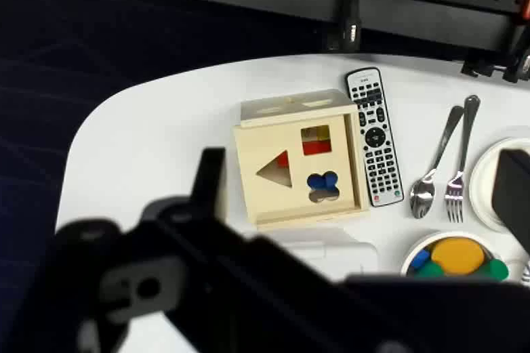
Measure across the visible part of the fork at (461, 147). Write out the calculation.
Real size ≈ 19.3 cm
Endpoints: (451, 222), (469, 96)
Size in the image = √((469 - 451)² + (222 - 96)²) = 127 px
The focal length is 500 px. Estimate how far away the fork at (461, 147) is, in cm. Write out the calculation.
Distance = focal length · real size / size in the image = 500 · 19.3 / 127 = 76.0 cm
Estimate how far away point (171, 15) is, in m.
1.437
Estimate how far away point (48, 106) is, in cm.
146.6
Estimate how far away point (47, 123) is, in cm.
147.6
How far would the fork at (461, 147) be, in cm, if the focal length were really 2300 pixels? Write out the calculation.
Distance = focal length · real size / size in the image = 2300 · 19.3 / 127 = 349.5 cm
